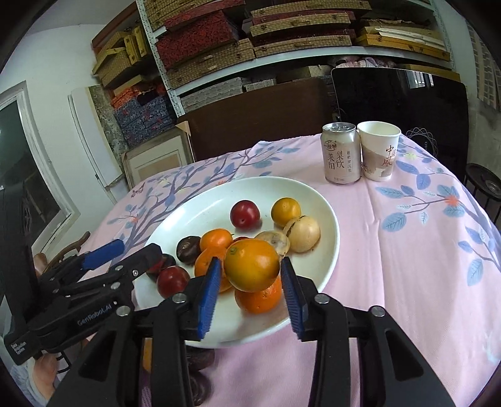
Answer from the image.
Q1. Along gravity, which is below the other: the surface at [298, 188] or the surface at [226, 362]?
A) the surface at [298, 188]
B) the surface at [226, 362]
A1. B) the surface at [226, 362]

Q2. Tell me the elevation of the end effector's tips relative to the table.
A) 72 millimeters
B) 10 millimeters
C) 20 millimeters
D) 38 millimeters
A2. A) 72 millimeters

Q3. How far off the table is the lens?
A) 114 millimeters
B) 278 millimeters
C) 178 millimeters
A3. C) 178 millimeters

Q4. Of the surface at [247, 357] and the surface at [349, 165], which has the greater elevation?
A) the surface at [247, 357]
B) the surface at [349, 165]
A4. B) the surface at [349, 165]

